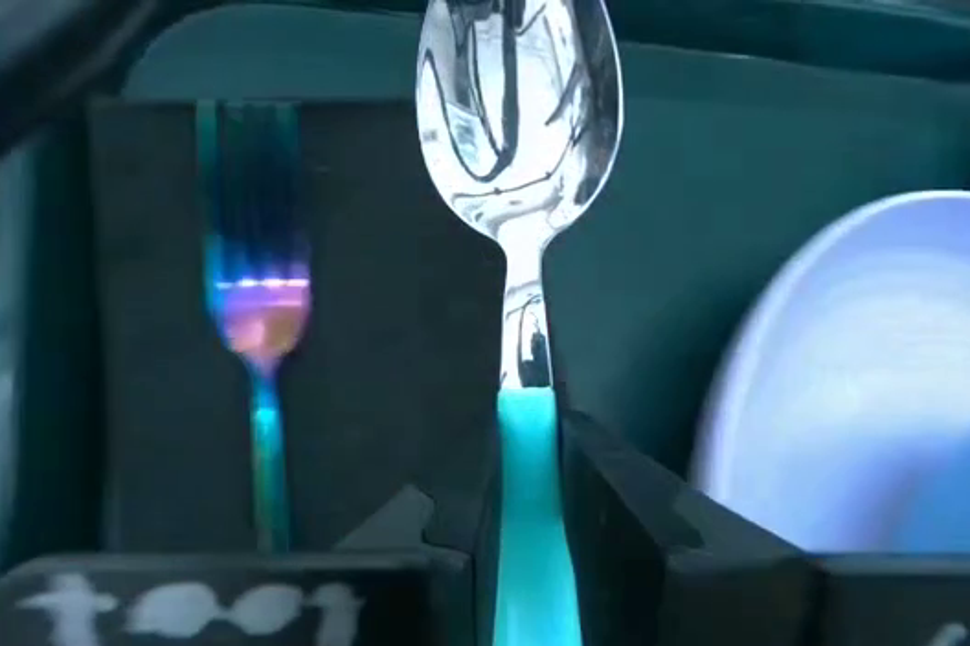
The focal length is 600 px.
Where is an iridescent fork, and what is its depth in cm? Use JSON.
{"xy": [247, 136], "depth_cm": 17.5}
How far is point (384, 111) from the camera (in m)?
0.192
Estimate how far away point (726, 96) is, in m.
0.246
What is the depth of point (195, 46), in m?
0.180
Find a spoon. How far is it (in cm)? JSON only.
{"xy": [520, 101], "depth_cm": 11.6}
